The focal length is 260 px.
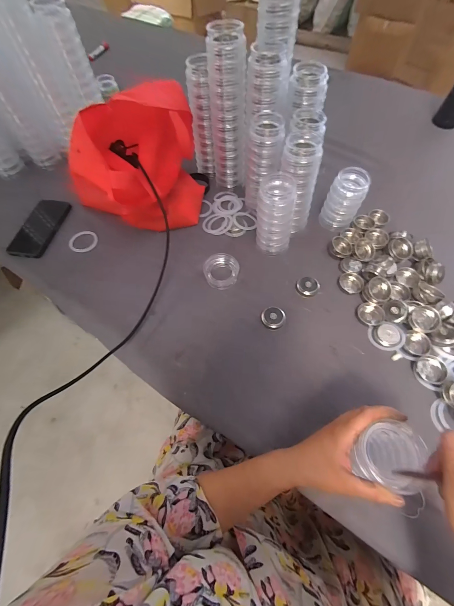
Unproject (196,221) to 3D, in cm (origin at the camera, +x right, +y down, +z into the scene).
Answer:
(-7.0, -18.7, 60.2)

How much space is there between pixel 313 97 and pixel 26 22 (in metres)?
0.56

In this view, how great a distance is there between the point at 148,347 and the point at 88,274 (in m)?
0.23

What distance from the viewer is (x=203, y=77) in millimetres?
508

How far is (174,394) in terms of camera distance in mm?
418

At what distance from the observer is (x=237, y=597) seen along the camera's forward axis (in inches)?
8.70

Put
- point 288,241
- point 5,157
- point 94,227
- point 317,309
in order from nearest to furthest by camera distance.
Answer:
point 317,309
point 288,241
point 94,227
point 5,157

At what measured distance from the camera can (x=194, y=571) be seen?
23.4 cm

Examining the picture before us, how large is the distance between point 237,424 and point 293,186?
1.330 feet

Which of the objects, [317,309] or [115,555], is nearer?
[115,555]

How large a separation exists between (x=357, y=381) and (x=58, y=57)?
883 millimetres

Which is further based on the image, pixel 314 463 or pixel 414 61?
pixel 414 61

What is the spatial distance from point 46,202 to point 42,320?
0.91m

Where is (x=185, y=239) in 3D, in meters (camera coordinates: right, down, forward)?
(-0.091, -0.138, 0.570)

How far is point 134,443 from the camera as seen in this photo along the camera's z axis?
3.551 ft

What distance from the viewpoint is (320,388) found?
0.41 meters

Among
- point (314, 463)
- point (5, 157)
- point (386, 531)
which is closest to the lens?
point (314, 463)

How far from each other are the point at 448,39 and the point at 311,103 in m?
1.58

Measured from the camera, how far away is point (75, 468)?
3.175 ft

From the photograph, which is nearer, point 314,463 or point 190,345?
point 314,463

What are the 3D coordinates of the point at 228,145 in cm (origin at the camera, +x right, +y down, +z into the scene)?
(0.4, -34.3, 57.2)

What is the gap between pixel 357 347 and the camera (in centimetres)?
44.6

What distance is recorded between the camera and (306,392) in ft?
1.34
